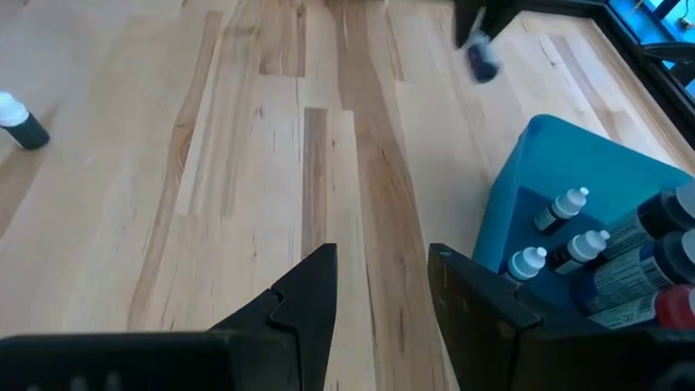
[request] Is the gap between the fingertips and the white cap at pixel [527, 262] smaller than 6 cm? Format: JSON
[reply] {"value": false}
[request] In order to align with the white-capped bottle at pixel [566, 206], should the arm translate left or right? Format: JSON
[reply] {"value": "right"}
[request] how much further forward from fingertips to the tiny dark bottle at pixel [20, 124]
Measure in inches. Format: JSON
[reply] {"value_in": 5}
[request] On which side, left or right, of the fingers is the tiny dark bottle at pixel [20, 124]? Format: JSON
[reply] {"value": "left"}
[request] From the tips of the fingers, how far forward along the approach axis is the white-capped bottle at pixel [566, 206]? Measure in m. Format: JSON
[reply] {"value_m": 0.14}
